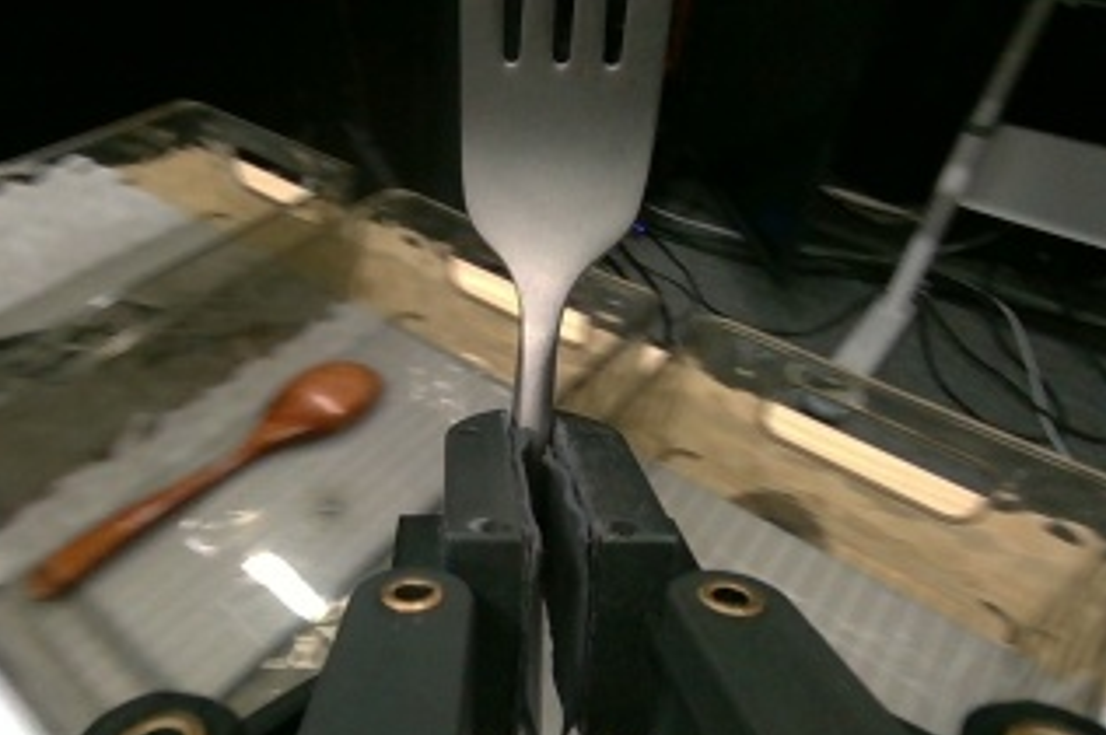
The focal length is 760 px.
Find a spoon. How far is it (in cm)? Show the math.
Location: (330, 393)
Edge pixels: (32, 570), (370, 372)
Size in the image = sqrt((370 - 32)^2 + (570 - 372)^2) = 392 px
Actual size ≈ 16.9 cm
Depth = focal length * actual size / size in the image = 760 * 16.9 / 392 = 32.8 cm
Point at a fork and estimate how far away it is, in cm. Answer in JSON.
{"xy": [561, 78], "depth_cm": 8.0}
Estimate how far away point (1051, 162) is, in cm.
131.8
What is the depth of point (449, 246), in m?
0.384
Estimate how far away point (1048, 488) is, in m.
0.254
